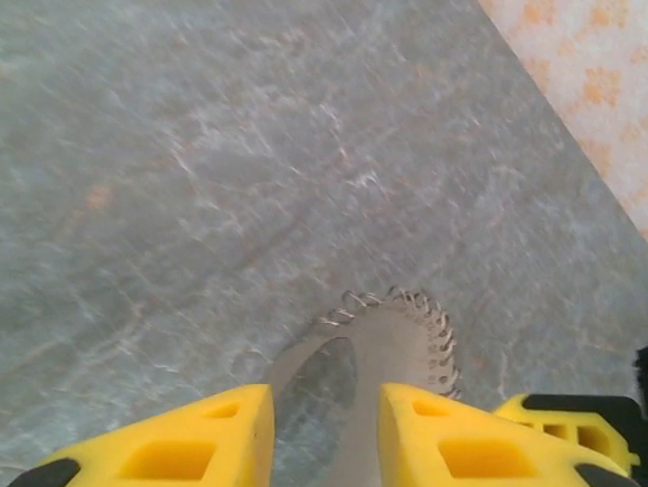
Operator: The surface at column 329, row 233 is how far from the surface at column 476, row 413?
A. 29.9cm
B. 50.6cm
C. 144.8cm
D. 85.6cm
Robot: A
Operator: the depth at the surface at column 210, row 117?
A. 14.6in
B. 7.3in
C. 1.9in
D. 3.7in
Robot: A
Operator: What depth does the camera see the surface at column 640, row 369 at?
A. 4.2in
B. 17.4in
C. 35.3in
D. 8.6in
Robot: D
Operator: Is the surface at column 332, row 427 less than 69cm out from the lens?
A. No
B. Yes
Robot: B
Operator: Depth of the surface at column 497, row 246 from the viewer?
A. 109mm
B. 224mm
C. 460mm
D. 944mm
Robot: C
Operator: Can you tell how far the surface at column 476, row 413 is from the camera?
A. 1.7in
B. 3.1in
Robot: B
